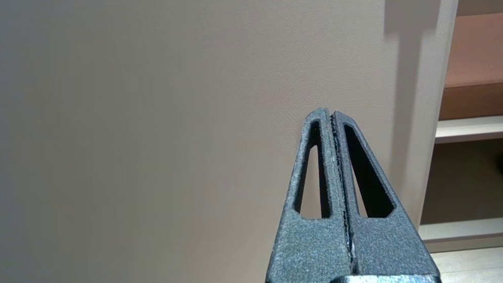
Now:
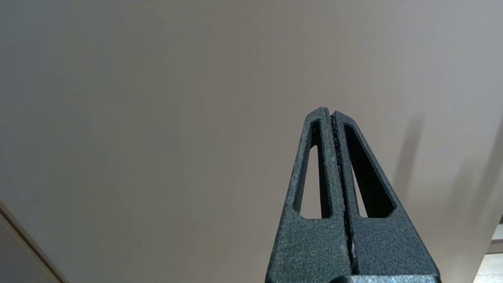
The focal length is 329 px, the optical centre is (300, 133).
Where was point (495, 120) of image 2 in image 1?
[386, 123]
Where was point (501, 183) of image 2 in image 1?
[410, 185]
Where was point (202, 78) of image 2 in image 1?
[80, 93]
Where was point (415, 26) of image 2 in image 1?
[280, 35]
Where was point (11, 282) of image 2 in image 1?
out of view
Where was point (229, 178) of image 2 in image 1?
[132, 187]
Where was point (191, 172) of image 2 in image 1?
[93, 183]
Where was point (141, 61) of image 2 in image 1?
[16, 79]
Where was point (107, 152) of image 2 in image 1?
[4, 167]
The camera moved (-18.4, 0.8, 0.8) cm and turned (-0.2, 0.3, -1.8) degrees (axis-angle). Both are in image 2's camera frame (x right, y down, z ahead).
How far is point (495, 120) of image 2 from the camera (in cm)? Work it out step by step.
Match in image 1: (386, 123)
Lens distortion: small
Corrected for the turn = (386, 123) rotated by (0.2, -0.3, 1.8) degrees = (384, 125)
Shift in x = 384 − 495 = -111 px
Pixels from centre = 384 − 300 = 84 px
Depth = (focal length × move right − pixels from centre × move ahead) / shift = (329 × (-18.4) − 84 × 0.8) / (-111) = (-6053.6 − 67.2) / (-111) = -6120.8 / (-111) = 55.1 cm
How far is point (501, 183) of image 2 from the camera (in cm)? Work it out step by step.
Match in image 1: (410, 185)
Lens distortion: small
Corrected for the turn = (410, 185) rotated by (0.2, -0.3, 1.8) degrees = (406, 187)
Shift in x = 406 − 501 = -95 px
Pixels from centre = 406 − 300 = 106 px
Depth = (focal length × move right − pixels from centre × move ahead) / shift = (329 × (-18.4) − 106 × 0.8) / (-95) = (-6053.6 − 84.8) / (-95) = -6138.4 / (-95) = 64.6 cm
